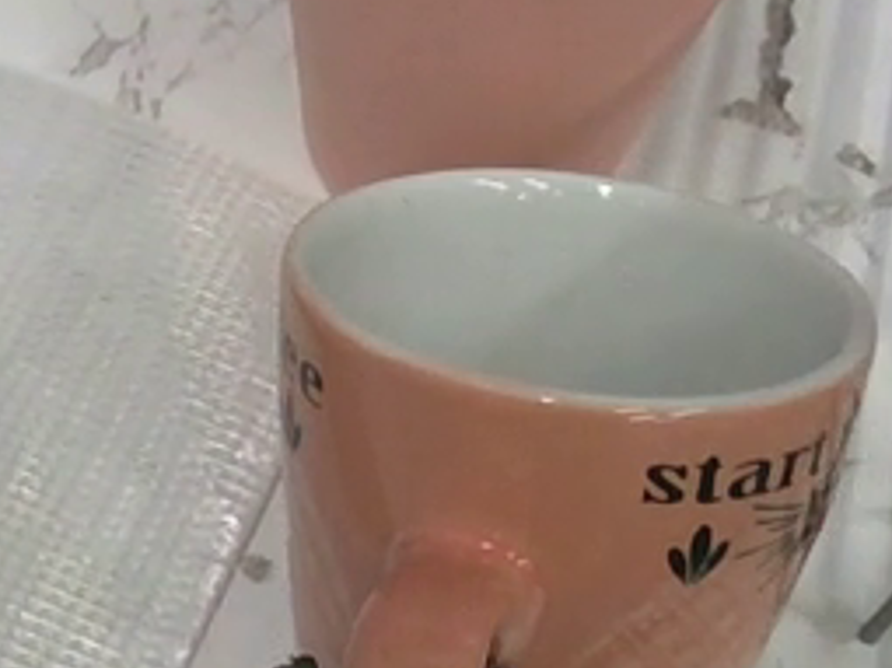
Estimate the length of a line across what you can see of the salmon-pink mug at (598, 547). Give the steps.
Real size ≈ 5.8 cm
Edges: (292, 547), (809, 547)
Size in the image = 809 − 292 = 517 px
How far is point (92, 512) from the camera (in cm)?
22.9
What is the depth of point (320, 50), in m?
0.216
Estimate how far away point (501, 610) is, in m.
0.135
